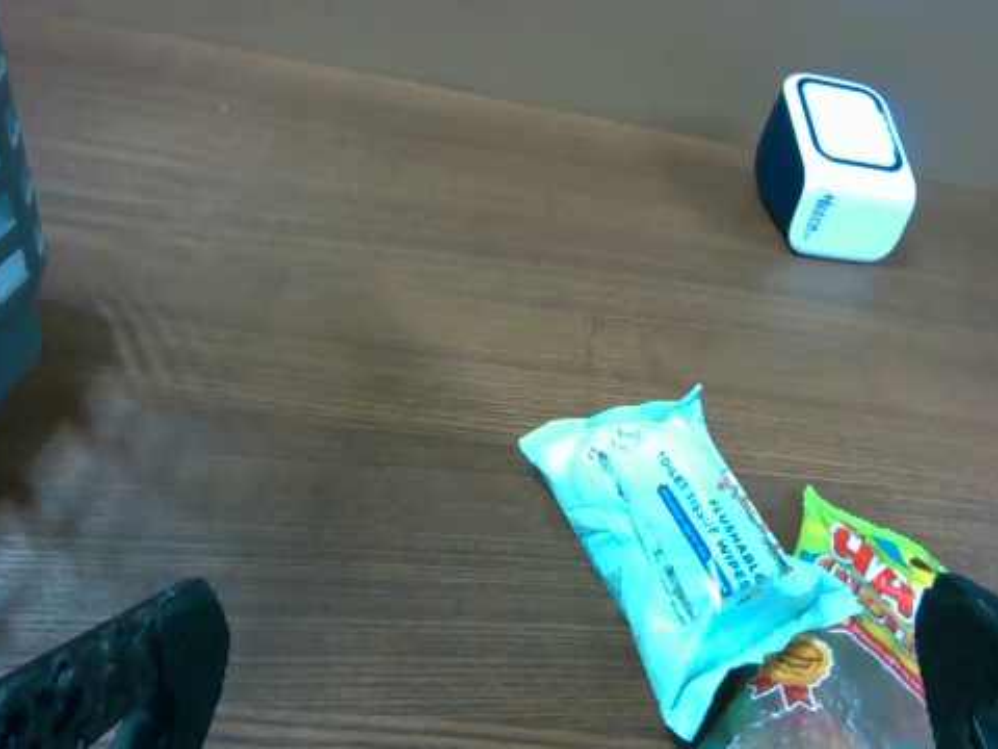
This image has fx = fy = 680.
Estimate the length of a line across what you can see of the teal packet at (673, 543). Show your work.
Physical size ≈ 11.1 cm
Edges: (582, 419), (760, 660)
Apparent size = √((760 − 582)² + (660 − 419)²) = 300 px
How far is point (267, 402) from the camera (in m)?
0.291
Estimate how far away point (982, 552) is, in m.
0.315
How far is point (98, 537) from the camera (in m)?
0.233
